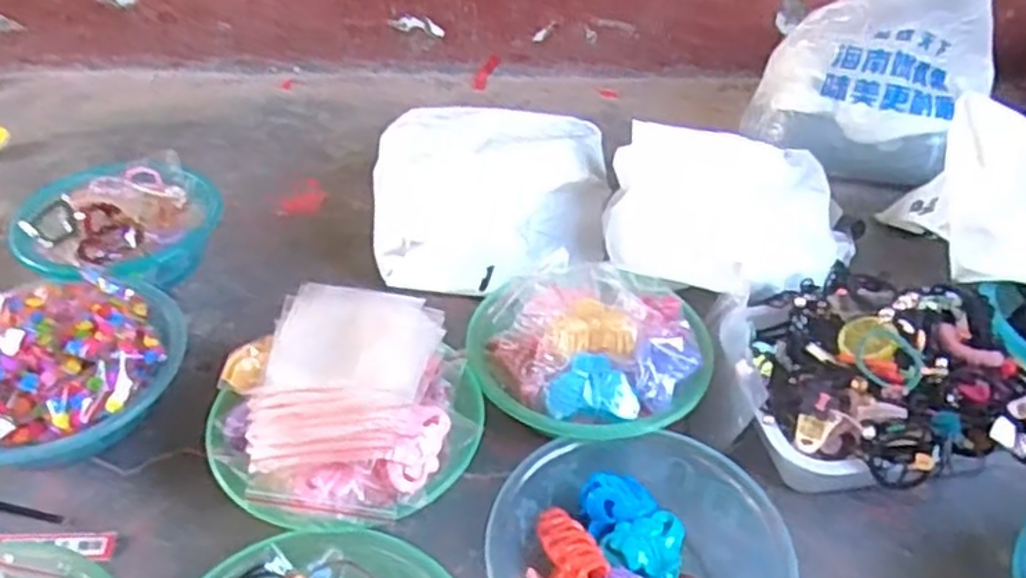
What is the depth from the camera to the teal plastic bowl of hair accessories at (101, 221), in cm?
97.3
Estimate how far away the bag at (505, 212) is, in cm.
105.6
